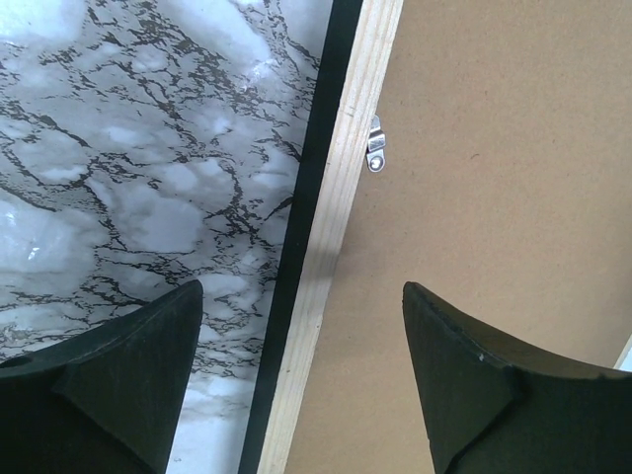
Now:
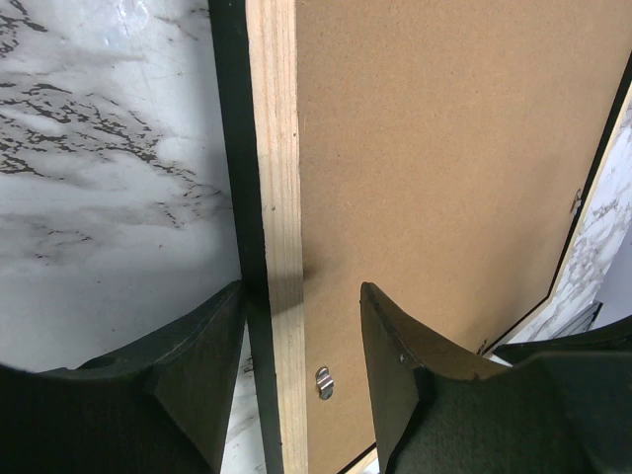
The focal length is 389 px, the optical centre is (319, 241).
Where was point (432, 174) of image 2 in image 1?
hidden
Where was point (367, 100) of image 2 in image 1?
hidden
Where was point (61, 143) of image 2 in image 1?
[250, 362]
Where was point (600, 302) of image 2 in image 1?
out of view
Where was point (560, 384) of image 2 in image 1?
on the gripper
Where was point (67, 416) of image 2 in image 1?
on the gripper
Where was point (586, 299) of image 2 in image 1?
out of view
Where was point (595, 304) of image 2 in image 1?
out of view
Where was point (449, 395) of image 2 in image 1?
on the gripper
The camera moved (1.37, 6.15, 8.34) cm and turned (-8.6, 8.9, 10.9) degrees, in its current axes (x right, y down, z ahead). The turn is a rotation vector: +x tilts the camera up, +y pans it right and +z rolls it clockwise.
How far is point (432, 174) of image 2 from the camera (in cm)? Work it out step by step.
Same point in image 1: hidden, so can't triangulate
Depth by eye ≈ 19.4 cm
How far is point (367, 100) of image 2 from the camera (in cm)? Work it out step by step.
Same point in image 1: hidden, so can't triangulate
Depth by eye ≈ 14.7 cm
